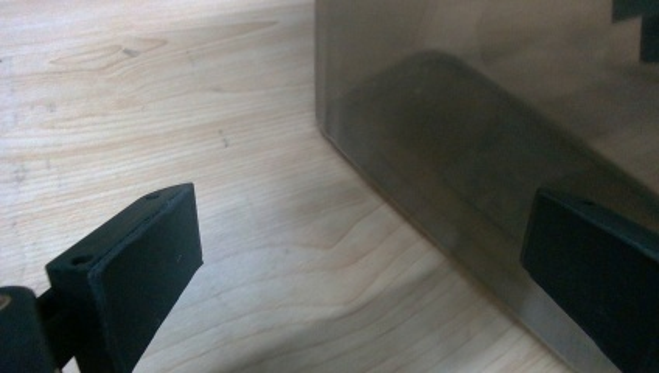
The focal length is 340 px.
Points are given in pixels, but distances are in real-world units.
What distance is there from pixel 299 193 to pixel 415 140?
65mm

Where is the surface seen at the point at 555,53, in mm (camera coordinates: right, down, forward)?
(50, -29, 74)

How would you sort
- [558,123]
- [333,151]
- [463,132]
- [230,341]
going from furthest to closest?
[333,151] > [230,341] > [463,132] > [558,123]

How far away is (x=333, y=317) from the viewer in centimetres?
13.5

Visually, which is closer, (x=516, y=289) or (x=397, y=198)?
(x=516, y=289)

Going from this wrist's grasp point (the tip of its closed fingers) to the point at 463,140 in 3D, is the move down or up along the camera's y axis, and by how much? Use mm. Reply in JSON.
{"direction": "up", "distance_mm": 21}

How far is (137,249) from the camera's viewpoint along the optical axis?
0.064 metres

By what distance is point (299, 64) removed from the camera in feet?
0.689

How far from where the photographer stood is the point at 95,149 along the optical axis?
6.38 inches

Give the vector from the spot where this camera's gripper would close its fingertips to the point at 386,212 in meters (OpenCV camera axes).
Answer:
(0.018, 0.005, 0.049)

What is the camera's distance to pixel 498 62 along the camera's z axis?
0.274 ft

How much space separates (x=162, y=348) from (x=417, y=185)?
11.5 cm

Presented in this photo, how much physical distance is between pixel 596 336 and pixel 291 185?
12.4cm

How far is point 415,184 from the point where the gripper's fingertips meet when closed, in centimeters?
3.7

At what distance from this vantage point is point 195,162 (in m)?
0.165

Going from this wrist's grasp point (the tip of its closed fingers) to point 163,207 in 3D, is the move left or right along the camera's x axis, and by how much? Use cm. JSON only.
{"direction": "left", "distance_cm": 4.6}

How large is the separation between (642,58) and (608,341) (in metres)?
0.060

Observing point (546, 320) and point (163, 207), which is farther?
point (546, 320)

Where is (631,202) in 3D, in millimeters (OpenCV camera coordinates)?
(68, 4, 75)

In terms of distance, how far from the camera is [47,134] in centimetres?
16.4

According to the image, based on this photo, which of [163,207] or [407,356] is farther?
[407,356]

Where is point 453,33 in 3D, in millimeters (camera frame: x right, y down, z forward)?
(33, -41, 89)

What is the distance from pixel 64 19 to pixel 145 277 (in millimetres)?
226

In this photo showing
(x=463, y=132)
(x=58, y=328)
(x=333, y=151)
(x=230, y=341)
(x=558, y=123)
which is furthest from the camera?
(x=333, y=151)

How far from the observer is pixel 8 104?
17.0 cm

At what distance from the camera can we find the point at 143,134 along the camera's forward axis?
0.557 ft

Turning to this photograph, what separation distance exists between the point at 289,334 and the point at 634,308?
0.345ft
